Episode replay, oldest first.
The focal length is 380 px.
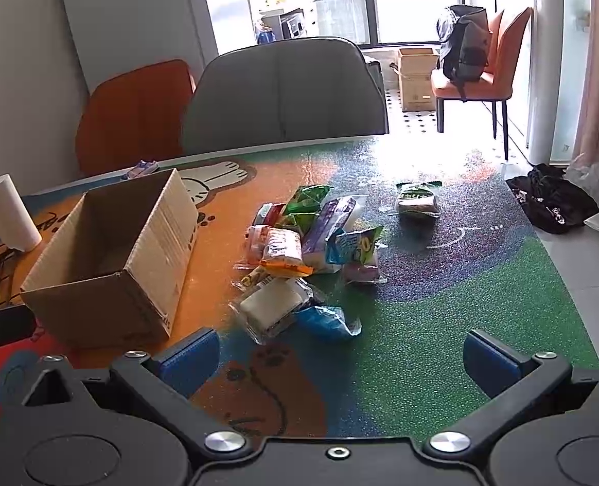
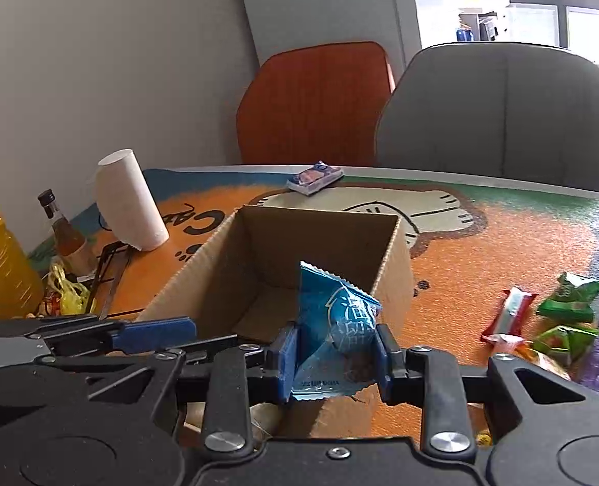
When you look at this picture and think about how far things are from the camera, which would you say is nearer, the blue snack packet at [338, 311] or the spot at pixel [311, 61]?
The blue snack packet at [338, 311]
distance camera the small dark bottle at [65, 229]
49.2cm
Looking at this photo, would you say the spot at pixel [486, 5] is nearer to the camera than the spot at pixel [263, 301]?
No
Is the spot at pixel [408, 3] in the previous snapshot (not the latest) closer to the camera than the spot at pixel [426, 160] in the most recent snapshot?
No
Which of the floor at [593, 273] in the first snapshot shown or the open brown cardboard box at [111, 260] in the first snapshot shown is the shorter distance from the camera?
The open brown cardboard box
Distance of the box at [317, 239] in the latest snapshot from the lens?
33.3cm
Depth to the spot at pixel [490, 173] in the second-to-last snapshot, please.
52.4cm
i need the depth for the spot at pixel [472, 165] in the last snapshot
66.0cm
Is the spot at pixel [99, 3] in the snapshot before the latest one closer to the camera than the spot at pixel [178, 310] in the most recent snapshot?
No
